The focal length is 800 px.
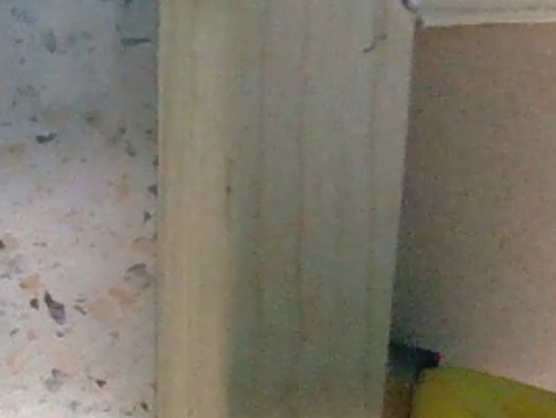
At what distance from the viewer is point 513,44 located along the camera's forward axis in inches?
4.03

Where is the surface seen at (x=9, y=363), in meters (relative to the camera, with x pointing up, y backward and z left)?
(-0.019, -0.098, 0.033)

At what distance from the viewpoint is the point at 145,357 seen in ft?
0.344

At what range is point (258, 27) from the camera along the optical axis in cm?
6.9

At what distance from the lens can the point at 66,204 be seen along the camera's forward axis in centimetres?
9.4

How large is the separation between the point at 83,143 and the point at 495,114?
0.169 ft

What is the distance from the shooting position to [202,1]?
0.250ft

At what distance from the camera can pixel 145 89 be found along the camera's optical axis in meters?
0.093

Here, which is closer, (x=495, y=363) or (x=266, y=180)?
(x=266, y=180)

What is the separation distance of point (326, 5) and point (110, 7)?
0.096ft

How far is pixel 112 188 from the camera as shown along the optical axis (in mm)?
95

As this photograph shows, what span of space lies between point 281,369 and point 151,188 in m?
0.029

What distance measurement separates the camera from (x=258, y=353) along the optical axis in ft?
0.261

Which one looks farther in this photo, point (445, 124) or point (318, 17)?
point (445, 124)

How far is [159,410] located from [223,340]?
0.031 metres

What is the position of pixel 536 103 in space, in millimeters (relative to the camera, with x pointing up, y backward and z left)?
(14, -106, -33)

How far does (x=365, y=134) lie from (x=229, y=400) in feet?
0.094

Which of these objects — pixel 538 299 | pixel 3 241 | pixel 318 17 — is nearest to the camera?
pixel 318 17

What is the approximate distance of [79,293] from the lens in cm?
9.8

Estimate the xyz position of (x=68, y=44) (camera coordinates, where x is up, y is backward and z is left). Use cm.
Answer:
(1.8, -8.7, 2.4)

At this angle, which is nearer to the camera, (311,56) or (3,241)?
(311,56)

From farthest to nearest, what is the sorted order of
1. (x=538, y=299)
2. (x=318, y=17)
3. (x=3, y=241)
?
(x=538, y=299) > (x=3, y=241) > (x=318, y=17)
